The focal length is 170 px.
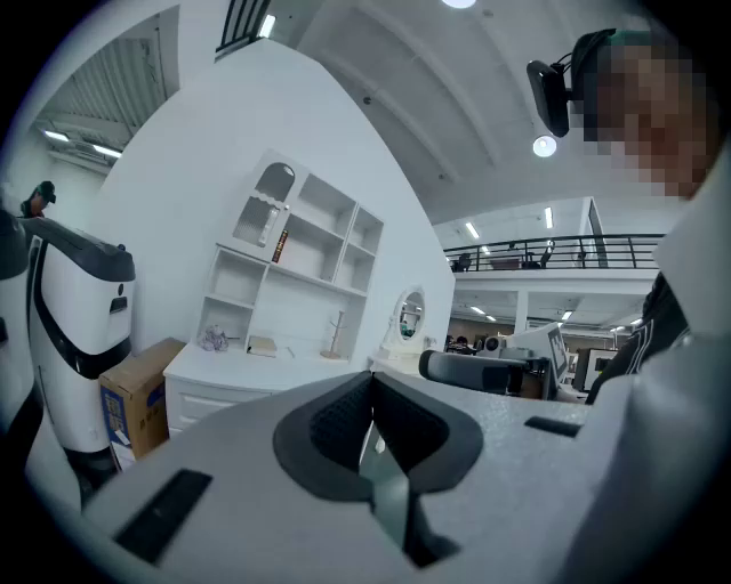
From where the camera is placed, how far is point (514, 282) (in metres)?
3.11

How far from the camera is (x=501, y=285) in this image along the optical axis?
335.2cm

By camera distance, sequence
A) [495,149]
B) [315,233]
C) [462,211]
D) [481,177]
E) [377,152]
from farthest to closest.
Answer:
[462,211] > [481,177] > [495,149] > [377,152] > [315,233]

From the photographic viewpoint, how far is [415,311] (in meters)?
2.07

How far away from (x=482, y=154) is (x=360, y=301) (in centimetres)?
469.8

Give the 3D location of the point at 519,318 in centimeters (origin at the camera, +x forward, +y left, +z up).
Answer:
(290.9, -316.4, -59.3)

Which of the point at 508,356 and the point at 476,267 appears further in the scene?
the point at 476,267

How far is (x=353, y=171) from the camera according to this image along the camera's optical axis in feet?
4.56

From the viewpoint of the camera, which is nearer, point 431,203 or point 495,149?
point 495,149

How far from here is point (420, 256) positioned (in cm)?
203.9

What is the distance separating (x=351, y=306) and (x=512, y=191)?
17.512ft

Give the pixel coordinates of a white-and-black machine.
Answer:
[71,332]

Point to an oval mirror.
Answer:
[410, 310]

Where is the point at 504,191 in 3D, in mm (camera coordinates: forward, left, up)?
(3553, -3684, 2702)

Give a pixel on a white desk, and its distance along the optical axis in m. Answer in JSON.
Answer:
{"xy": [234, 373], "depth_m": 0.545}

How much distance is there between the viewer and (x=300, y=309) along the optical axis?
1.19m

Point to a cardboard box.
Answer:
[137,399]

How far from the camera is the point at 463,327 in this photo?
20.215 feet

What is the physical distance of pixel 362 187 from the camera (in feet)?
4.80

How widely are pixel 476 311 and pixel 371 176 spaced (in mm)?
5787

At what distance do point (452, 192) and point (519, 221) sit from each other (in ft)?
7.56
